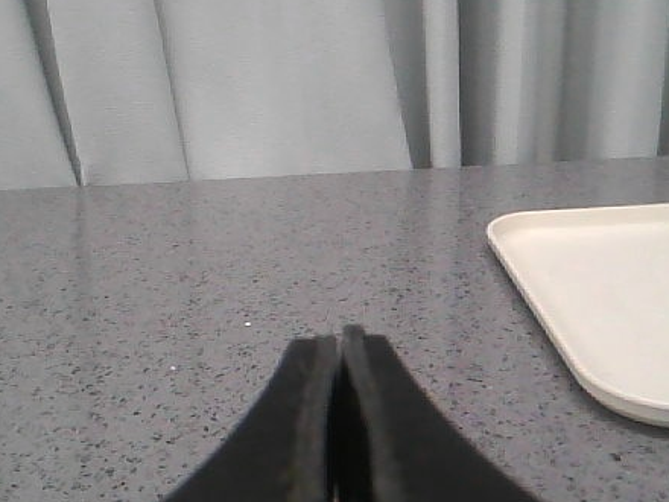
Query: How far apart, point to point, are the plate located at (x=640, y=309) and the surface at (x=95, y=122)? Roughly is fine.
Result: 44 cm
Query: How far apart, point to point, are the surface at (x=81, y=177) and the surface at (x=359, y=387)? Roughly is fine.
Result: 57 cm
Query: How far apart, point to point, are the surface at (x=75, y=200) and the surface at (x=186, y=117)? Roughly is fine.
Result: 11 cm
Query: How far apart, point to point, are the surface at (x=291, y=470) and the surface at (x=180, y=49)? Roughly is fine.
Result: 57 cm
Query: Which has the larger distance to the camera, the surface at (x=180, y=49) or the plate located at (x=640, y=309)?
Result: The surface at (x=180, y=49)
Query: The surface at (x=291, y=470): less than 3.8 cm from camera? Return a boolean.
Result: False
